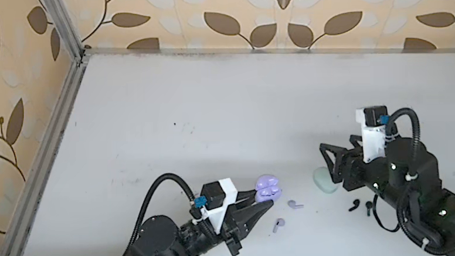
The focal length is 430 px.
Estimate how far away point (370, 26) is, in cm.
119.9
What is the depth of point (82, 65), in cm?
122.0
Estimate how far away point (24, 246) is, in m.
0.901
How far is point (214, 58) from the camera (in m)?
1.217
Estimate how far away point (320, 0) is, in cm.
113.1
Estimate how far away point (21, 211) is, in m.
0.979
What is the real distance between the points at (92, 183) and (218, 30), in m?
0.520
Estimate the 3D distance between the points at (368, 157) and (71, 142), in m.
0.728
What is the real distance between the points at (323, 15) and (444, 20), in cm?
33.4
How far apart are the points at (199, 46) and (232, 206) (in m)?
0.688
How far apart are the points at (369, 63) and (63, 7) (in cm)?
84.3
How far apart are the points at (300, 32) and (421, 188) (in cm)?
69.9
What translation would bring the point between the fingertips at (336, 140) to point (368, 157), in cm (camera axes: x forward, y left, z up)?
-9.6, -3.6, -1.7
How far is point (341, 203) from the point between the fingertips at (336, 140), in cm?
20.0
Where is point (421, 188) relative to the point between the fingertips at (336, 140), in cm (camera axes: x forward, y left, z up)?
-21.1, -7.9, -4.4
